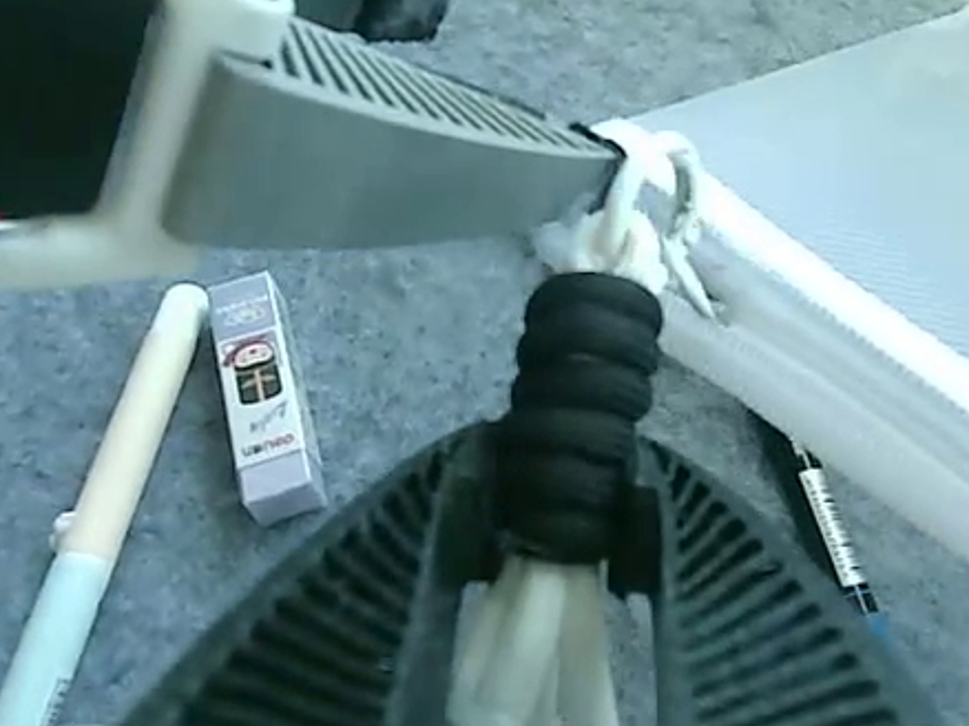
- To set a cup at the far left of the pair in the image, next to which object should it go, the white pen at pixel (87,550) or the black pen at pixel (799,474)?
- The white pen
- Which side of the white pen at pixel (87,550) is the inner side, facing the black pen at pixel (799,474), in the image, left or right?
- Right
